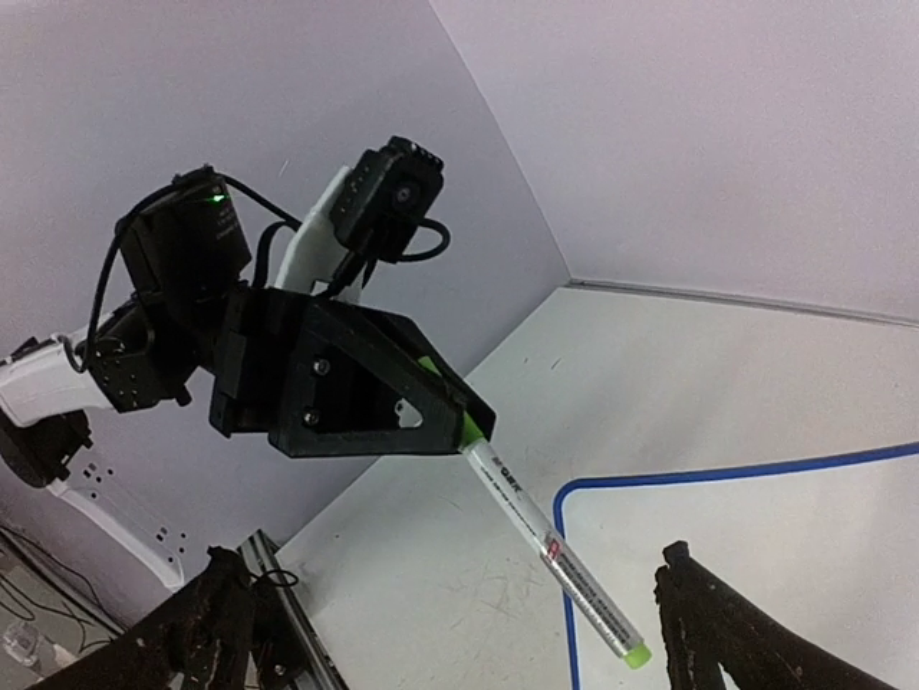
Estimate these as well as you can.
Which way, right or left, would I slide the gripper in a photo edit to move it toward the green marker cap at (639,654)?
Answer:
Right
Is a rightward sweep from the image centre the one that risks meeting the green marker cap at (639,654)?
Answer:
Yes
